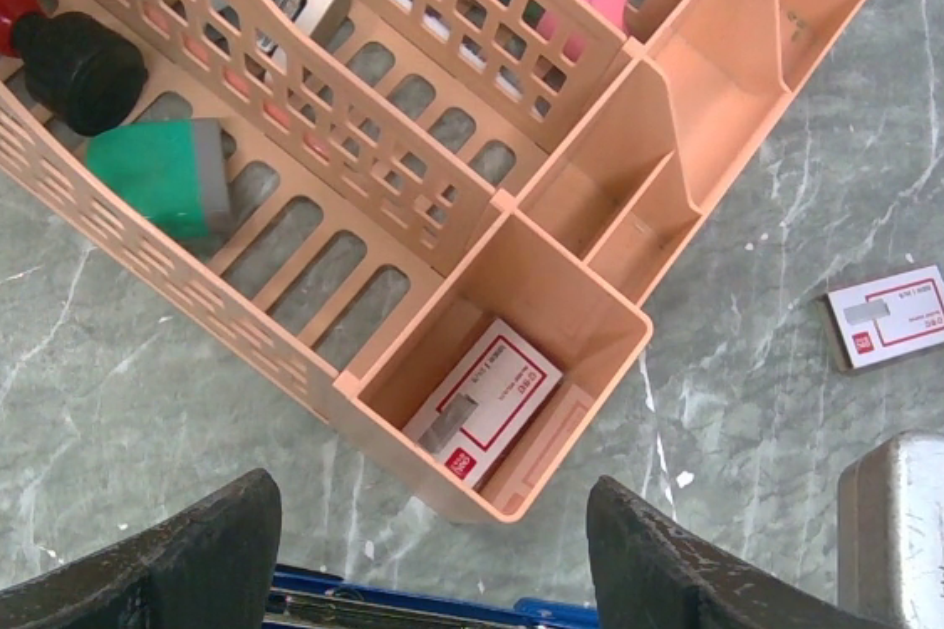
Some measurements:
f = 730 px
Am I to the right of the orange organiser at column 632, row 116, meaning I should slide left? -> no
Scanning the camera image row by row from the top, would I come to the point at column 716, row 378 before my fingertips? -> yes
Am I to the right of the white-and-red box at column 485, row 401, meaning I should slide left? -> no
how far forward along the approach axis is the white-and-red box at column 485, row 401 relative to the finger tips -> 10.8 cm
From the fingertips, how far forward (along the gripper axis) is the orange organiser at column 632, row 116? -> 18.2 cm
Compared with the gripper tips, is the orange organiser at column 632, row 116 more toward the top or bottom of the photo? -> top
